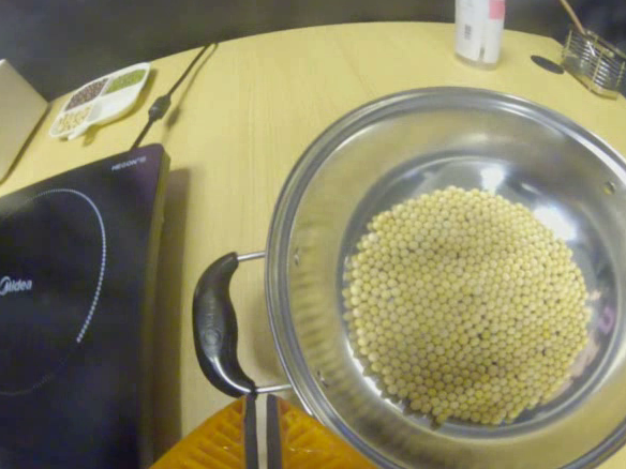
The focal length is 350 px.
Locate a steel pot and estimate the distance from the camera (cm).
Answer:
(395, 141), 23.5 cm

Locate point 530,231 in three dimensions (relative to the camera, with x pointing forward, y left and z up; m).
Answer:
(0.235, -0.174, 0.007)

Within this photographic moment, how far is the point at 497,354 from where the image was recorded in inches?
7.68

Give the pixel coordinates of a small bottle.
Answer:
(479, 14)

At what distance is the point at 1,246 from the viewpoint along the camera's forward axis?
226 millimetres

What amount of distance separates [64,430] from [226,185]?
0.881 feet

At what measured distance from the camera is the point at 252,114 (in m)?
0.363

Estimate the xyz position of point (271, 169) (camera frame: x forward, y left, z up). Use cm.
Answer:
(31.3, 3.7, 6.9)

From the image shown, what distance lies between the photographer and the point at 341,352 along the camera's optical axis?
0.666 ft

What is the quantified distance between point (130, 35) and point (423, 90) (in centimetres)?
49.1

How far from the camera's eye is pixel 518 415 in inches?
6.67

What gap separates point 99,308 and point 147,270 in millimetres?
46

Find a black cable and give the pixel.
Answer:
(160, 104)

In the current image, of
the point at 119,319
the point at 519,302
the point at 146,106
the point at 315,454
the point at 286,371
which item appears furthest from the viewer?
the point at 146,106

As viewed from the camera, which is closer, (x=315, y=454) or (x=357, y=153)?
(x=315, y=454)

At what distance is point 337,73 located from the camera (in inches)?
15.27

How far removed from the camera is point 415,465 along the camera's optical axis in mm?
146

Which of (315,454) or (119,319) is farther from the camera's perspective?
(119,319)

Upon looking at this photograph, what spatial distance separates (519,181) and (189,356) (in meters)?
0.302

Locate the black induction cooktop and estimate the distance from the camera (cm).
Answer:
[53,297], 19.7 cm

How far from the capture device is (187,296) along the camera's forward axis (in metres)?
0.255
